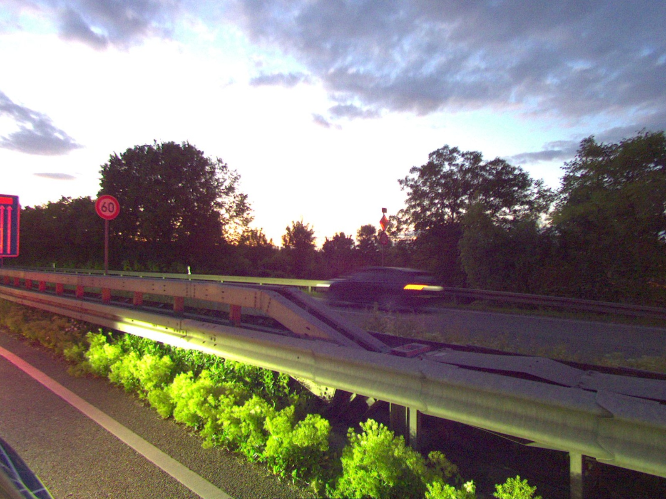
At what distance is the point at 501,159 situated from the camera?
33007 millimetres

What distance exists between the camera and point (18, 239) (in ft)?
74.8

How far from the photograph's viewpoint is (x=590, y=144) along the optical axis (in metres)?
15.3

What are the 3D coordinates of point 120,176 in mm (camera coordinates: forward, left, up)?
(38035, 19464, 6523)

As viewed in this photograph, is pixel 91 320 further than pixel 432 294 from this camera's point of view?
No

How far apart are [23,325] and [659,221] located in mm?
17857

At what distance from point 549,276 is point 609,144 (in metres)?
5.23

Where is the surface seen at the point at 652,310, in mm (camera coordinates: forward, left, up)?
(11775, -9058, -1693)

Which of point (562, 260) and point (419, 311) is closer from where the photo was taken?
point (419, 311)

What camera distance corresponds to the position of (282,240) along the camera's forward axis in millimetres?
42855

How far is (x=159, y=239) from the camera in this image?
34.4 m

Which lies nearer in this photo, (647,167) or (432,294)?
(432,294)

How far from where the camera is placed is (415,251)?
1335 inches

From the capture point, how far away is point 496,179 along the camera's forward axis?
34515mm

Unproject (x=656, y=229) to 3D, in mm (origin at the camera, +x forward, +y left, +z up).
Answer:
(14139, -11040, 661)

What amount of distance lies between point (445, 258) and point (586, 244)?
15.4 m

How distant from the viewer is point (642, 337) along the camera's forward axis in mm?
9275

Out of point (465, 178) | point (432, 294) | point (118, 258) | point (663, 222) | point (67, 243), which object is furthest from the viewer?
point (67, 243)

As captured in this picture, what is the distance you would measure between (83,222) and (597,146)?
48.1 meters

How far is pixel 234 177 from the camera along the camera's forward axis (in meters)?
37.0

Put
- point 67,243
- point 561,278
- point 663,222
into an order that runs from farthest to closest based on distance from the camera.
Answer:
1. point 67,243
2. point 561,278
3. point 663,222

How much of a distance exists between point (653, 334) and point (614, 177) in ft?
25.3

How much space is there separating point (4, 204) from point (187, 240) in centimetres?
1177
